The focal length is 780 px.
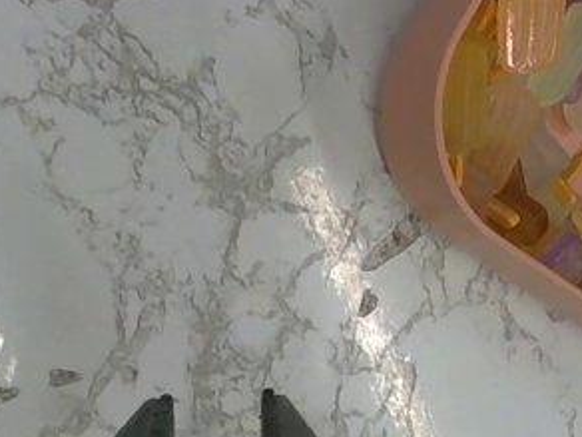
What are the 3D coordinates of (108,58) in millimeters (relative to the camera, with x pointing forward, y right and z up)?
(212, -49, 42)

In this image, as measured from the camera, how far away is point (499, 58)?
0.208m

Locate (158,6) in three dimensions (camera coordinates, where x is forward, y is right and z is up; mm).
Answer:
(215, -36, 56)

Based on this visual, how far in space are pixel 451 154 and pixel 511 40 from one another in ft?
0.105

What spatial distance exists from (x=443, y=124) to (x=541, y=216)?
37 mm

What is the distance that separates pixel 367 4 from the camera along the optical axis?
23.1cm

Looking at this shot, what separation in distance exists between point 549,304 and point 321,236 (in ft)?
0.240

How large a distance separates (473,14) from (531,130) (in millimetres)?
40

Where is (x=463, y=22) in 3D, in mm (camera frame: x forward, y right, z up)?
(191, 39, 44)

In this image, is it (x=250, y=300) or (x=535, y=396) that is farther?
(x=535, y=396)

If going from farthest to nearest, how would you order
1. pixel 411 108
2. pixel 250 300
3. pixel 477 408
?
pixel 477 408, pixel 250 300, pixel 411 108

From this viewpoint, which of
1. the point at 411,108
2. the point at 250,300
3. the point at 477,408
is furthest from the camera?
the point at 477,408

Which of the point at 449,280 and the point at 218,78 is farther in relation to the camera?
the point at 449,280

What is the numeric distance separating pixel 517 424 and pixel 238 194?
0.393 feet

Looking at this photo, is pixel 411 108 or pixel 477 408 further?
pixel 477 408

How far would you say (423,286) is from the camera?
0.796 ft

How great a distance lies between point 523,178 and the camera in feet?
0.705

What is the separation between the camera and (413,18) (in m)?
0.235

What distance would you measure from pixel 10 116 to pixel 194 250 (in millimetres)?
61

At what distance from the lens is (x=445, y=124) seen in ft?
0.653

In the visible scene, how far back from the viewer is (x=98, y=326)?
0.216 metres

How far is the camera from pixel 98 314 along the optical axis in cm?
21.5

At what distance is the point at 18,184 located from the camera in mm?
207
